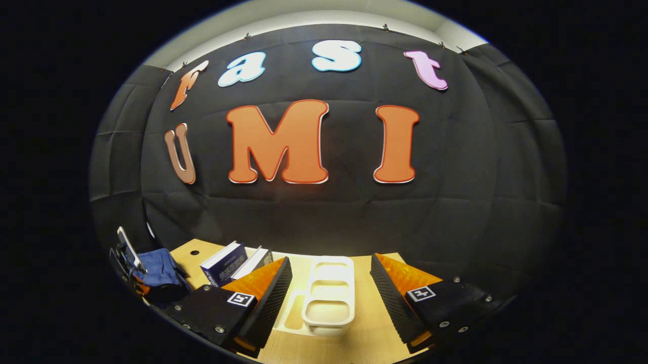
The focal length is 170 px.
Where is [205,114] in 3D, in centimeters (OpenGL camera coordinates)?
(-46.6, 31.8, -44.3)

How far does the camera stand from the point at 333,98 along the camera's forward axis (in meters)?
0.43

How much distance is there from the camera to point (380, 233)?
1.814 feet

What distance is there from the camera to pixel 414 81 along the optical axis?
405mm

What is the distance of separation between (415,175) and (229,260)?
0.60 metres

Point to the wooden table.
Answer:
(364, 338)

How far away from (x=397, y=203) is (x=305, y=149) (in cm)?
35.9

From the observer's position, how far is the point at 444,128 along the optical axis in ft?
1.44

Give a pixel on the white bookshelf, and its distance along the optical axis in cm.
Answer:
(329, 296), 26.1 cm

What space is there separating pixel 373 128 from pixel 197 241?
1.04 m

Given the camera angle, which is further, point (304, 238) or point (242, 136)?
point (304, 238)

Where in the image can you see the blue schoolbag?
(157,271)

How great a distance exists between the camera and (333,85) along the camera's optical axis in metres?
0.42

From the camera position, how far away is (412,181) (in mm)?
485

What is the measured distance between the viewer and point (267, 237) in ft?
1.96

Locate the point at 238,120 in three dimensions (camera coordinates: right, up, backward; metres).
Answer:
(-0.292, 0.251, -0.448)

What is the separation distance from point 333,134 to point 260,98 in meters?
0.29

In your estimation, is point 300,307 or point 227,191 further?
point 227,191

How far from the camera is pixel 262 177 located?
50.2 cm
